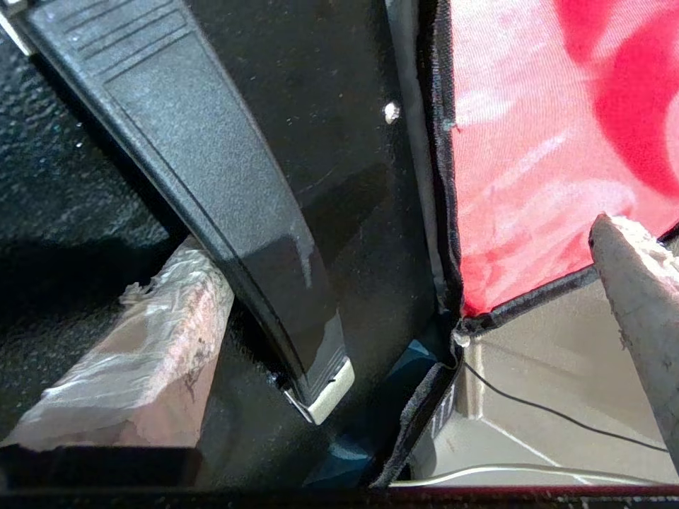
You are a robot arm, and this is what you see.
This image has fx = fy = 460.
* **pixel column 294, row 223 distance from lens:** 5 in
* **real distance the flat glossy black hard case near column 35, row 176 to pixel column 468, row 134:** 6 in
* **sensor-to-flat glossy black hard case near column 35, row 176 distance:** 4 in
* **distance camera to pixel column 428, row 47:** 7 in
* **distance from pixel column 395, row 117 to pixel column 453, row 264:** 4 in
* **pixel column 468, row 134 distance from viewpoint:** 8 in
